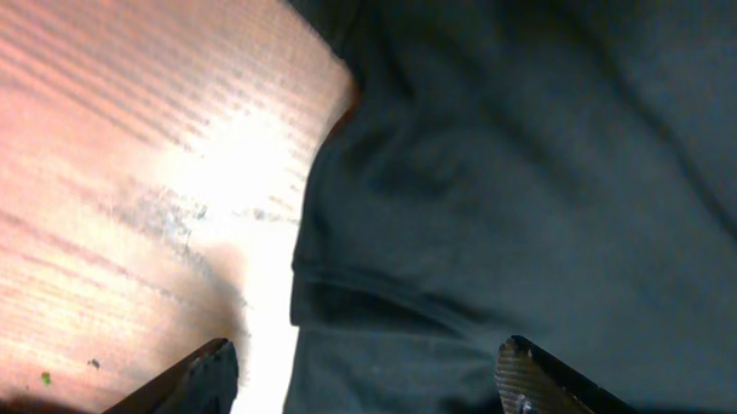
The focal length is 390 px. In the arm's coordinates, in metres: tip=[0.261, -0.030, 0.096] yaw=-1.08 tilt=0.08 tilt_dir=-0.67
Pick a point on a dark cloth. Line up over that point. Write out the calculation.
Dark cloth: at (528, 206)
Spot straight below the gripper: (351, 195)
Gap right in the image ≈ 0.092 m
Gap up in the image ≈ -0.007 m
Image right, in the arm's axes = (cos(yaw), sin(yaw)) = (cos(-1.08), sin(-1.08)) = (0.471, -0.882)
Image up, in the arm's axes = (-sin(yaw), cos(yaw)) = (0.882, 0.471)
Move = gap right × image right + gap up × image up = 0.092 × (0.471, -0.882) + (-0.007) × (0.882, 0.471) = (0.037, -0.084) m
New position = tip + move = (0.261, -0.030) + (0.037, -0.084) = (0.298, -0.114) m
Distance to move = √(0.037² + (-0.084)²) = 0.092 m
Lined up already (within 0.02 m)? 0.092 ≥ 0.02, so no
